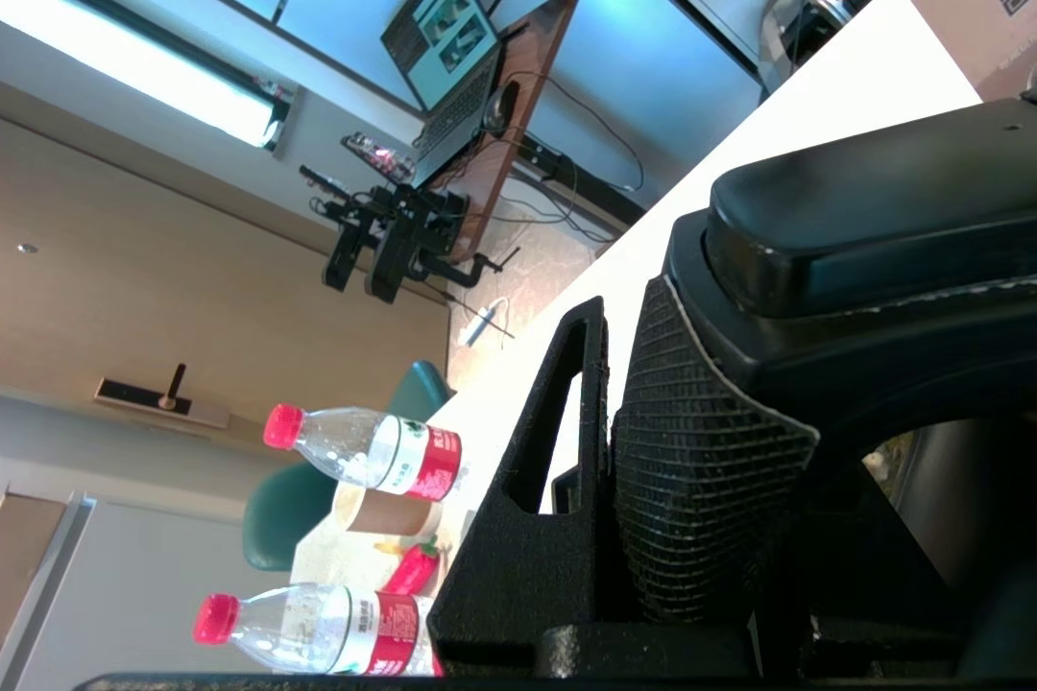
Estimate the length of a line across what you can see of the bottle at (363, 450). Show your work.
Physical size: about 6.1 cm
Edge pixels: (355, 483), (374, 411)
Apparent size = sqrt((374 - 355)^2 + (483 - 411)^2) = 74 px
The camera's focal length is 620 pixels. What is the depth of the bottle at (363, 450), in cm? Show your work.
Depth = focal length * physical size / apparent size = 620 * 6.1 / 74 = 51.1 cm
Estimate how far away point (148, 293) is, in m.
2.136
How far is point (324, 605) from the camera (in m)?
0.468
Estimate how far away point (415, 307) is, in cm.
300.5
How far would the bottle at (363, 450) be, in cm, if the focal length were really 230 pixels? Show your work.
Depth = focal length * physical size / apparent size = 230 * 6.1 / 74 = 19.0 cm
